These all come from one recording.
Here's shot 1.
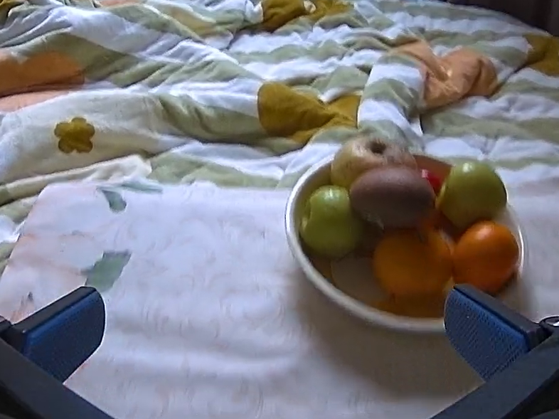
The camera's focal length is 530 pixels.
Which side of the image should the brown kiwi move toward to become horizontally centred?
left
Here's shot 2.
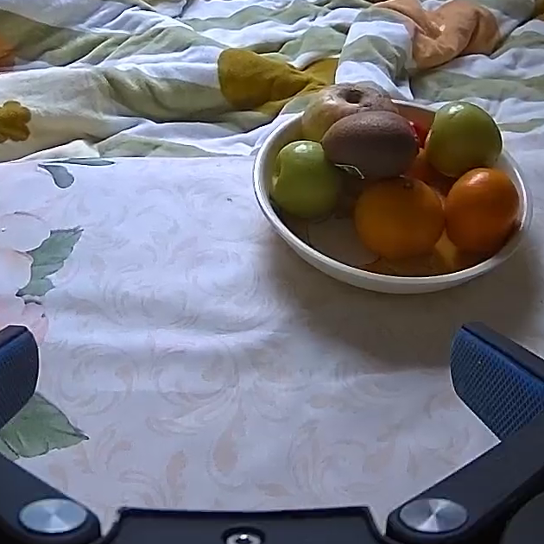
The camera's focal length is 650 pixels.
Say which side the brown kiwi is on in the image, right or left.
right
